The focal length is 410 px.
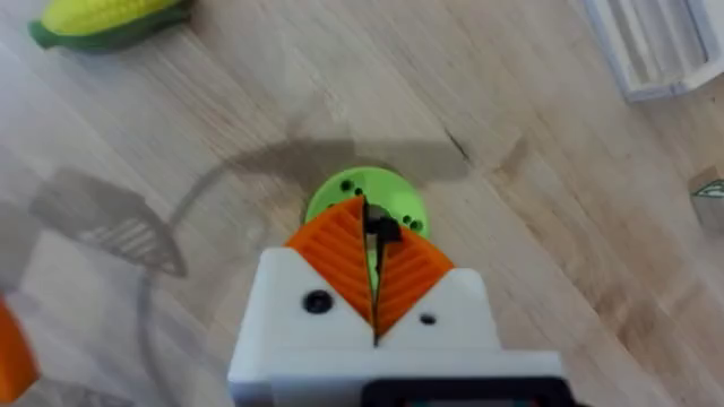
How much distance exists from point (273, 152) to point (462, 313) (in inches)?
7.55

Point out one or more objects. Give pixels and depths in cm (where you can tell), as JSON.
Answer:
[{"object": "green ring", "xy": [390, 188]}, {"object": "screw", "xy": [385, 236], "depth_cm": 18.2}]

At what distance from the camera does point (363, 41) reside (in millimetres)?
294

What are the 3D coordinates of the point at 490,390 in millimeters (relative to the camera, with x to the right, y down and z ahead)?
(28, 45, 96)

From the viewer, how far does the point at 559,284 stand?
340 millimetres

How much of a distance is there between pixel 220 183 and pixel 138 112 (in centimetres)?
6.9

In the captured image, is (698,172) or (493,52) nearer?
(493,52)

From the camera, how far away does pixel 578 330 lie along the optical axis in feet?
1.139

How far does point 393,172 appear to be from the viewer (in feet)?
0.944

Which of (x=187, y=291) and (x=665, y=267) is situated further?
(x=665, y=267)

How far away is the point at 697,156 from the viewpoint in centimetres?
35.1

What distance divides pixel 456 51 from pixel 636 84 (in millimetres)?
145

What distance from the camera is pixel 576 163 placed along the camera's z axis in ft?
1.090

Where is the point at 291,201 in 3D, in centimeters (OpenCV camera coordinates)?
(-5.4, 0.3, 29.7)

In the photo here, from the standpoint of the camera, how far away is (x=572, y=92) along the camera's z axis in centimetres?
32.6

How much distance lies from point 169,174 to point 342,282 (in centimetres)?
18.4

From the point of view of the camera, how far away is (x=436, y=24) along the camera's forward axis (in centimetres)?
30.2

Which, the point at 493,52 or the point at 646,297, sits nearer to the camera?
the point at 493,52
